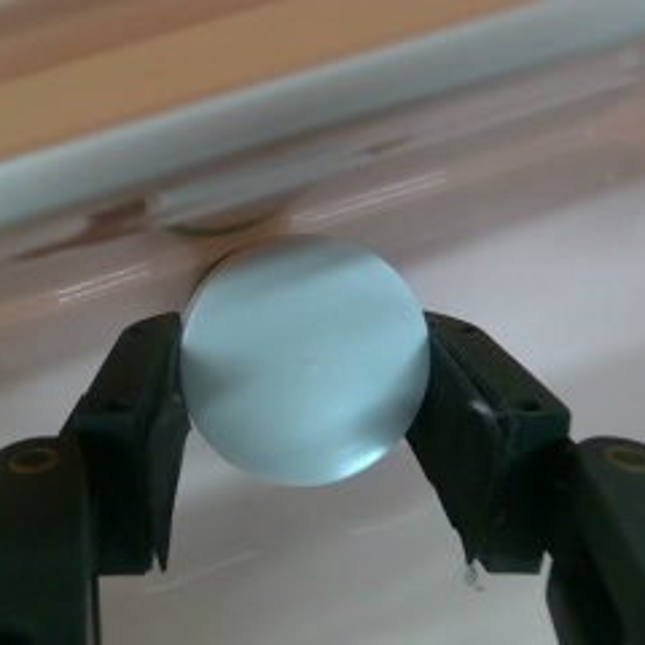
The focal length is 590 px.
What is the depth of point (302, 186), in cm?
14.4
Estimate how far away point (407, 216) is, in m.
0.153
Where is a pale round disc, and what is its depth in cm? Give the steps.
Pixel: (302, 369)
Opposite edges: (305, 237), (305, 485)
Apparent size = 485 - 237 = 248 px
Physical size: about 3.9 cm
Depth = focal length * physical size / apparent size = 590 * 3.9 / 248 = 9.3 cm
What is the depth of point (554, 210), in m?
0.155
